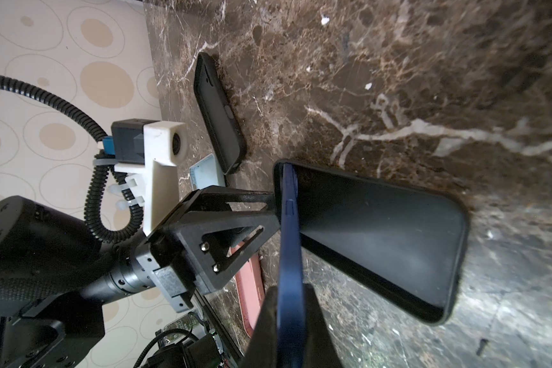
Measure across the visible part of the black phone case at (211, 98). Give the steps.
True span ≈ 15.7 cm
Opposite edges: (196, 61), (238, 167)
Span in the image = √((238 - 196)² + (167 - 61)²) = 114 px
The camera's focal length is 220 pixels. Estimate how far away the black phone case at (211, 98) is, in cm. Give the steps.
Distance from the camera = focal length · true span / span in the image = 220 · 15.7 / 114 = 30.3 cm
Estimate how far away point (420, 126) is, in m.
0.12
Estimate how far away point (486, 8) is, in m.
0.09
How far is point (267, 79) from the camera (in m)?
0.21
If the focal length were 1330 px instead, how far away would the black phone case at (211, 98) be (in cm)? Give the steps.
Distance from the camera = focal length · true span / span in the image = 1330 · 15.7 / 114 = 183.2 cm
